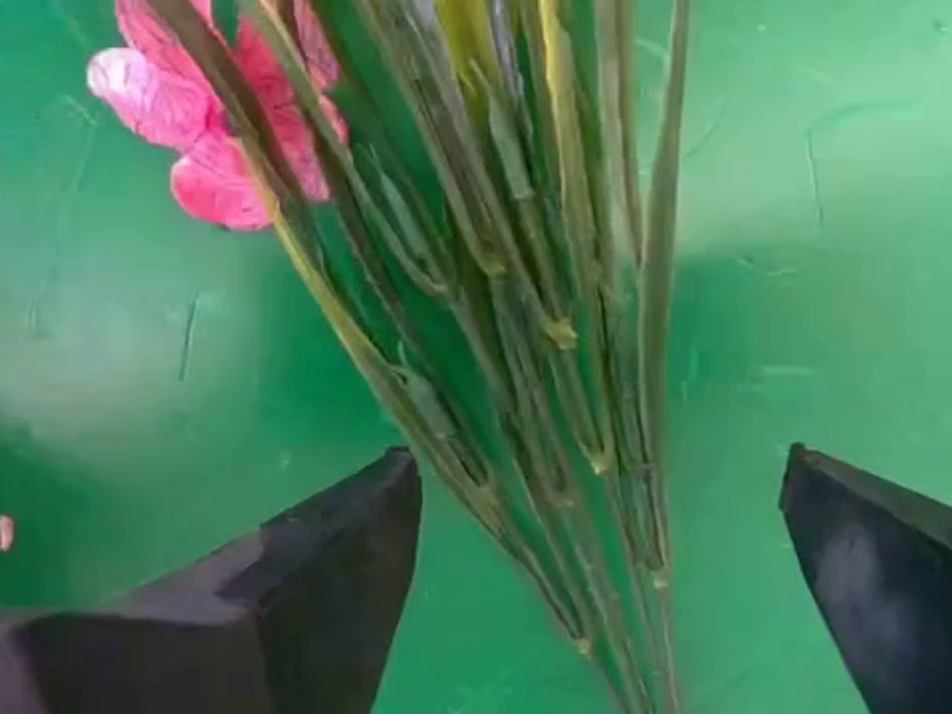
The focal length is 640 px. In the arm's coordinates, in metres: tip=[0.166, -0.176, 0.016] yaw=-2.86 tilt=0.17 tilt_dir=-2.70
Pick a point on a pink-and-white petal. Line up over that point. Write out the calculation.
Pink-and-white petal: at (161, 106)
Spot straight below the gripper: (584, 429)
Offset right in the picture: about -0.069 m
Offset up in the picture: about 0.061 m
Picture right, in the arm's axes = (cos(yaw), sin(yaw)) = (cos(-2.86), sin(-2.86)) = (-0.961, -0.278)
Picture up, in the arm's axes = (-sin(yaw), cos(yaw)) = (0.278, -0.961)
Move = offset right * picture right + offset up * picture up = -0.069 * (-0.961, -0.278) + 0.061 * (0.278, -0.961) = (0.083, -0.039) m
Target = tip + move = (0.166, -0.176) + (0.083, -0.039) = (0.249, -0.215) m
Length of the move = sqrt(0.083^2 + (-0.039)^2) = 0.092 m
Lined up to begin with (within 0.02 m)? 0.092 >= 0.02, so no
